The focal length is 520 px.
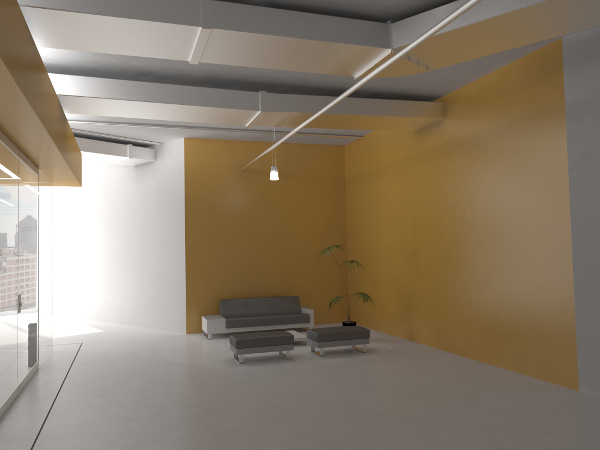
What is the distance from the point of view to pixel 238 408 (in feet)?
19.9

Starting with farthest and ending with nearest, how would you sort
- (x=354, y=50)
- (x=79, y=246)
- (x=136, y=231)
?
(x=79, y=246), (x=136, y=231), (x=354, y=50)

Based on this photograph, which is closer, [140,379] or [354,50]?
[354,50]

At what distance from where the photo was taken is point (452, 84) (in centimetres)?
854

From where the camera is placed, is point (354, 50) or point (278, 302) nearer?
point (354, 50)

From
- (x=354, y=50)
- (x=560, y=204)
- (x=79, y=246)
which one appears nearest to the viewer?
(x=354, y=50)

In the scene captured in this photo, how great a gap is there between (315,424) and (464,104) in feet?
19.0

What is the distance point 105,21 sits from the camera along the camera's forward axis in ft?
16.7

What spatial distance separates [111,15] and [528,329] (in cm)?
651

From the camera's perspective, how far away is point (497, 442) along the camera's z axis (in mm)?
4854

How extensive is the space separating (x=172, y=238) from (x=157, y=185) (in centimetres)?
145

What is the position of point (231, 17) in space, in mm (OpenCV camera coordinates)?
(-709, -2133, 5352)

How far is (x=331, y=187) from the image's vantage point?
1314 cm

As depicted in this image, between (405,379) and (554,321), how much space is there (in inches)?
83.1

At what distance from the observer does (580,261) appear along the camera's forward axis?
650 centimetres

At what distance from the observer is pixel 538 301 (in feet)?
23.3

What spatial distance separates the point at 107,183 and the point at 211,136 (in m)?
4.13

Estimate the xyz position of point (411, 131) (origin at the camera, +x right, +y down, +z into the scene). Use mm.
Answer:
(2194, -1837, 10216)

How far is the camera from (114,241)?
14.0 meters

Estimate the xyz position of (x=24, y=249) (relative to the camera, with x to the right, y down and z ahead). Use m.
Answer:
(-3.94, 0.36, 7.45)

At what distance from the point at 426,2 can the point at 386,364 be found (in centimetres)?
530

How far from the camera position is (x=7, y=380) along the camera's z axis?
20.6 ft

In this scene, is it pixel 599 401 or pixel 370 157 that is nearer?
pixel 599 401
